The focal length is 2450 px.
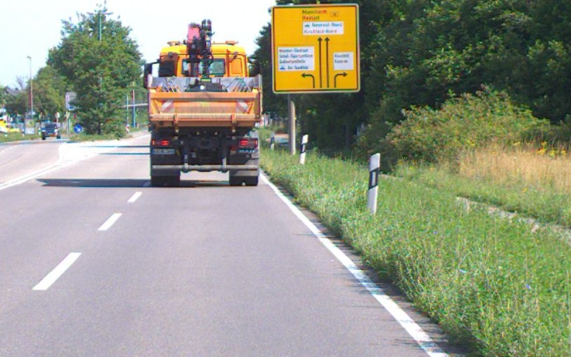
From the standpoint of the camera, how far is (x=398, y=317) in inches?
733

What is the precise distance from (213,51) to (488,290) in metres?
42.5

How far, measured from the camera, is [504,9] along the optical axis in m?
79.5

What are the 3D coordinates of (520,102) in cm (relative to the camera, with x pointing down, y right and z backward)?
(-226, 702, -7334)

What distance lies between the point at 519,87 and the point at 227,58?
21.4m

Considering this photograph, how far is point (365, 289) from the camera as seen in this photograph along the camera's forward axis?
21409 mm

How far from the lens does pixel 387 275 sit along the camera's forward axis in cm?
2361

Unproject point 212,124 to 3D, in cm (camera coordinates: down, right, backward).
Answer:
(-121, -163, -5483)

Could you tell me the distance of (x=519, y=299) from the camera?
1592cm

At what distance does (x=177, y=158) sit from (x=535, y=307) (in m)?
40.2

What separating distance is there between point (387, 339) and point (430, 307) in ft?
9.68

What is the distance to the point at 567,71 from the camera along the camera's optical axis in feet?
243

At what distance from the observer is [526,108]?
73.5 meters

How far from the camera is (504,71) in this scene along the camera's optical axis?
78943mm

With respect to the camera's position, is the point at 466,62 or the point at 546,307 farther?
the point at 466,62

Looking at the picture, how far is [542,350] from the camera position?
13447 mm

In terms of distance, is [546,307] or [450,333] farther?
[450,333]

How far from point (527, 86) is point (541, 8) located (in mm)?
6036

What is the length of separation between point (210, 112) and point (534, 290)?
3859 centimetres

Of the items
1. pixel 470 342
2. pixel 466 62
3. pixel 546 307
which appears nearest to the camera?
pixel 546 307

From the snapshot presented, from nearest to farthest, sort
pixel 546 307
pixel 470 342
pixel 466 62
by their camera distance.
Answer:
pixel 546 307 < pixel 470 342 < pixel 466 62

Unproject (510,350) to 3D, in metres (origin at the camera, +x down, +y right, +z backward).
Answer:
(1.03, 1.37, -14.93)
